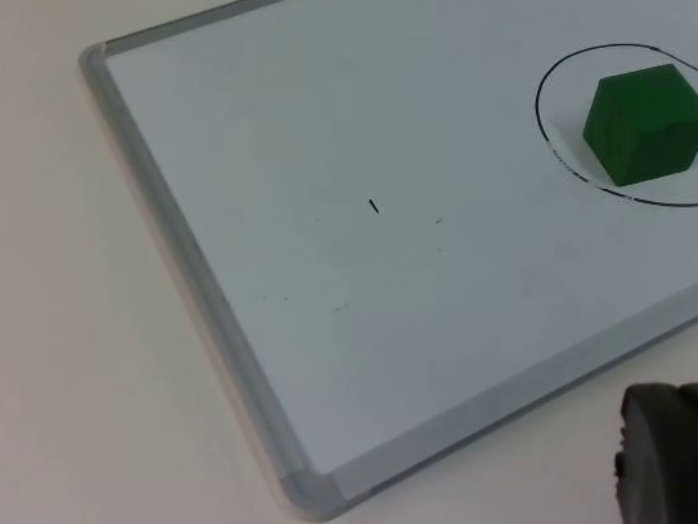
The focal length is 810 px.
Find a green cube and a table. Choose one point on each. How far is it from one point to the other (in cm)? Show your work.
Green cube: pixel (646, 124), depth: about 48.2 cm
Table: pixel (33, 286), depth: about 47.4 cm
Difference across the image: about 36.9 cm
Depth difference = 48.2 - 47.4 = 0.8 cm
Straight-line distance = sqrt(difference across the image^2 + depth difference^2) = sqrt(36.9^2 + 0.8^2) = 36.9 cm
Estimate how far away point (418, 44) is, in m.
0.61
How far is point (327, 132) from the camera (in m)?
0.55
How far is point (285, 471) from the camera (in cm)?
39.7
